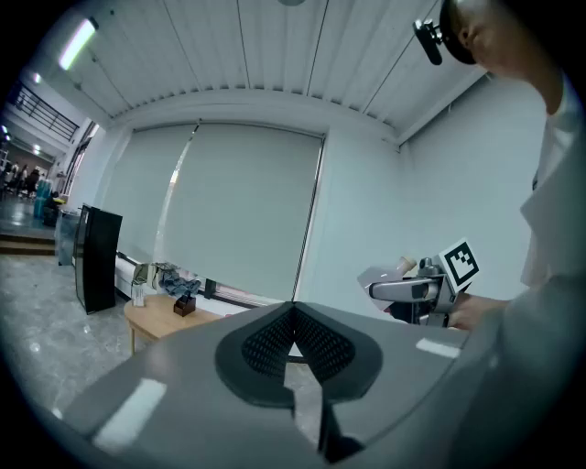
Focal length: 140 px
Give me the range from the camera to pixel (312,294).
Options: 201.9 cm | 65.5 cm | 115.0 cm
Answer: 115.0 cm
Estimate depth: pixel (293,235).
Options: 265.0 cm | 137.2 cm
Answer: 137.2 cm
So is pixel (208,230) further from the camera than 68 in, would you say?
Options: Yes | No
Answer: No
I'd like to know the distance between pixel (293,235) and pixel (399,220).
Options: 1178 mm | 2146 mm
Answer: 1178 mm
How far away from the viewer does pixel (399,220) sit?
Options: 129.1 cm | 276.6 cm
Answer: 129.1 cm
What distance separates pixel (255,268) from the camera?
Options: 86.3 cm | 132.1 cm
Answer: 132.1 cm
